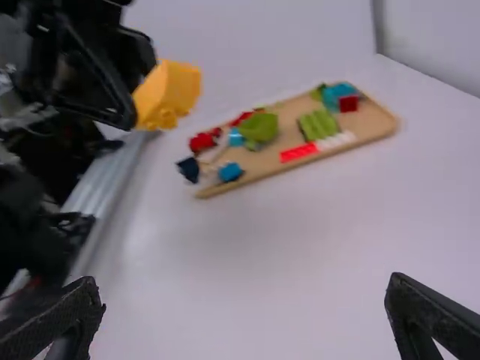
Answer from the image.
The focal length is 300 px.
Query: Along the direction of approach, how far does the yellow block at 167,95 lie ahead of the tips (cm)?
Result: 11.3
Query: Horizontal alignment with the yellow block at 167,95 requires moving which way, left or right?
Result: left
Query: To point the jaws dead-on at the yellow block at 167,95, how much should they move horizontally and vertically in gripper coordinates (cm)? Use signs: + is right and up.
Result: (-4.6, 4.3)
